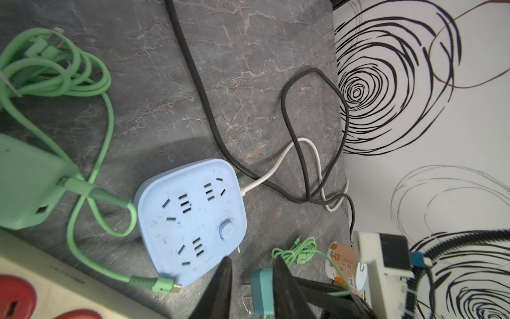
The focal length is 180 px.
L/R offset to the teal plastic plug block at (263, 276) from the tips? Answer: right: 12 mm
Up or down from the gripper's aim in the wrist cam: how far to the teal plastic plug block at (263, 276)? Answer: down: 127 mm
